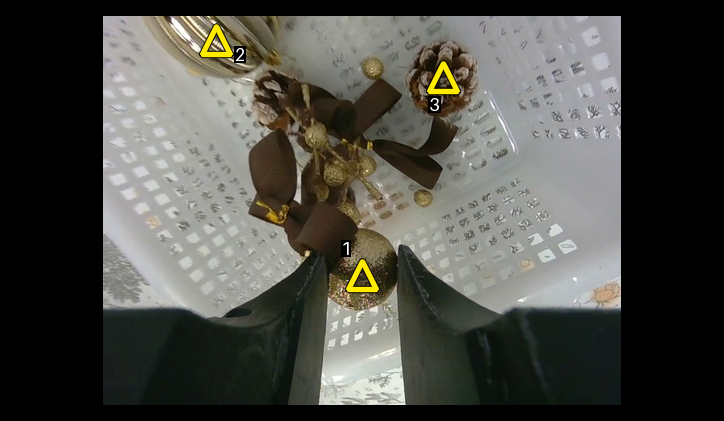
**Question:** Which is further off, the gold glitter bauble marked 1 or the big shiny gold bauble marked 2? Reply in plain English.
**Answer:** The big shiny gold bauble, by depth.

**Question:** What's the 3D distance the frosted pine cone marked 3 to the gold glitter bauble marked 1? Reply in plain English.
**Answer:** Looks like 12.0 cm.

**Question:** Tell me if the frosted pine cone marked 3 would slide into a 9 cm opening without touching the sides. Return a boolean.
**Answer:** true

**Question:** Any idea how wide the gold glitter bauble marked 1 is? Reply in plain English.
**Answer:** It's about 2.8 cm across.

